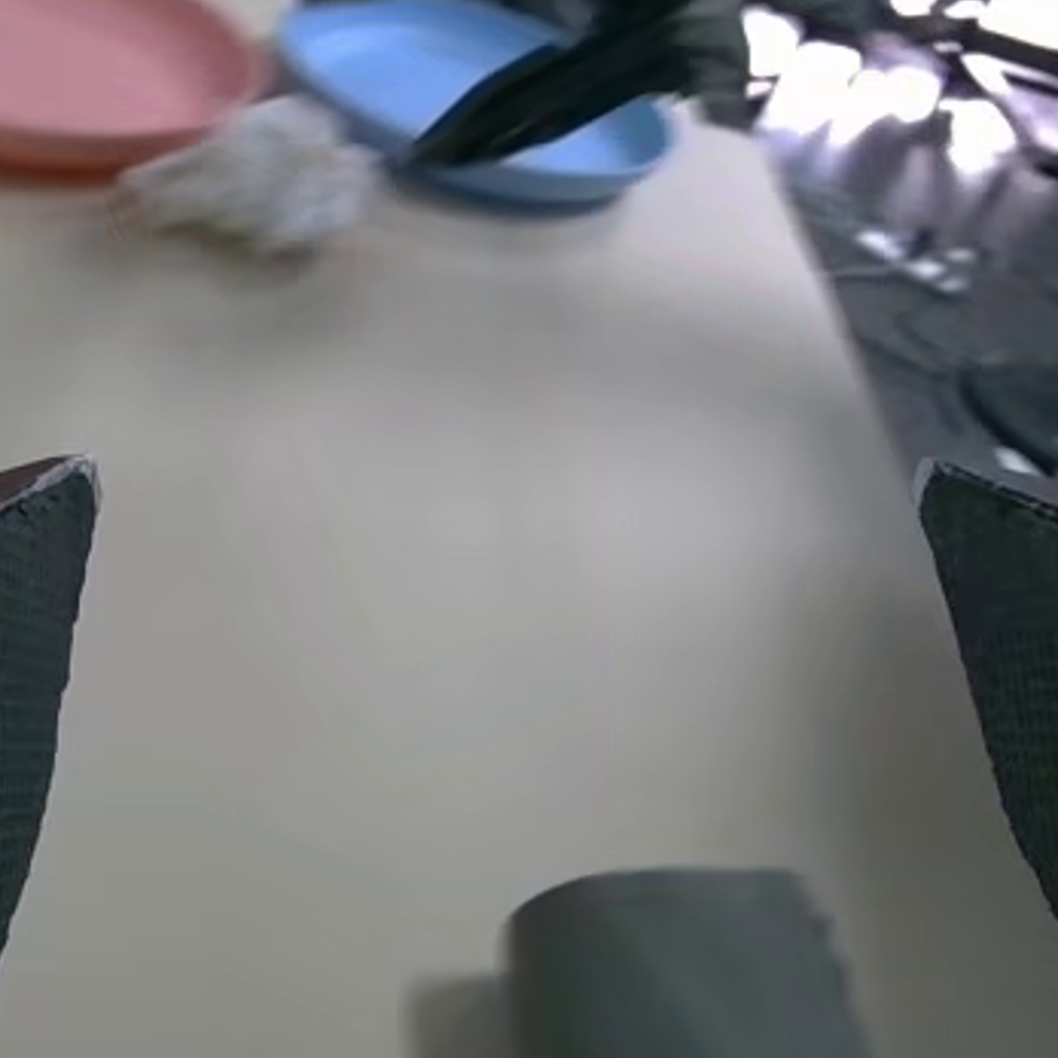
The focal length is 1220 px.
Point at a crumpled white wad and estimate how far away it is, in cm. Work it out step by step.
Pixel: (251, 172)
Opposite edges: (214, 128), (289, 257)
Size in pixels = √((289 - 214)² + (257 - 128)²) = 149 px
Actual size ≈ 5.3 cm
Distance = focal length × actual size / size in pixels = 1220 × 5.3 / 149 = 43.4 cm
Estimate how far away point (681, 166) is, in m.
0.612
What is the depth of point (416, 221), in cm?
47.9
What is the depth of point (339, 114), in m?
0.502
